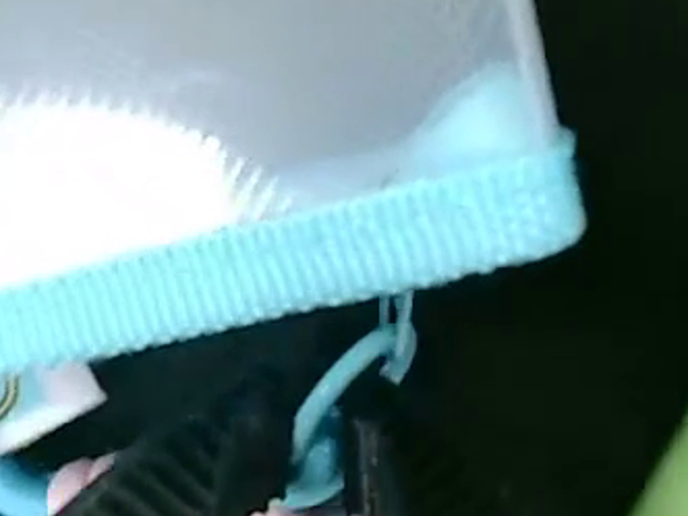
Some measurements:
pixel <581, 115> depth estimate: 4.5 inches
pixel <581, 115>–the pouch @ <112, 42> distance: 2.3 inches
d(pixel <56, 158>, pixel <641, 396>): 3.3 inches
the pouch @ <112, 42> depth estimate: 4.6 inches
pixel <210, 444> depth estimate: 4.3 inches
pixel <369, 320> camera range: 4.9 inches
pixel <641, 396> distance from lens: 4.9 inches
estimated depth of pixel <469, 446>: 4.5 inches
